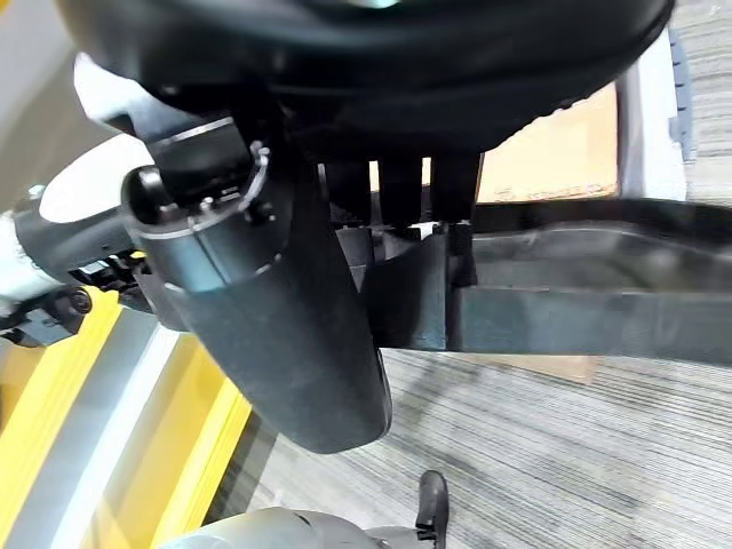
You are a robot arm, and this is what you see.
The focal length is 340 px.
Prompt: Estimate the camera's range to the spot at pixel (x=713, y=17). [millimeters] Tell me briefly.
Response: Estimated at 758 millimeters.

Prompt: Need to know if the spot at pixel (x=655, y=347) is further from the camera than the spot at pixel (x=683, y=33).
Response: no

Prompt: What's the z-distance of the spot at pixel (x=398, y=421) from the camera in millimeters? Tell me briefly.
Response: Around 804 millimeters.

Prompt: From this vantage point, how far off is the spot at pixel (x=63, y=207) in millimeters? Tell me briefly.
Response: Roughly 177 millimeters.

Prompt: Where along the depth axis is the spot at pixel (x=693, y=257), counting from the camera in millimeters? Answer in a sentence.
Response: It's 97 millimeters away.

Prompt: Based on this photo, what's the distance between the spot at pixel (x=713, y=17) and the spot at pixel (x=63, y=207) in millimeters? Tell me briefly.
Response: About 1257 millimeters apart.

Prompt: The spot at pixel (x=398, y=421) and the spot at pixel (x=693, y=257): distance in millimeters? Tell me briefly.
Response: Approximately 778 millimeters.

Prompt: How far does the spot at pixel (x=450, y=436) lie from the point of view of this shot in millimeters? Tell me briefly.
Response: Approximately 722 millimeters.

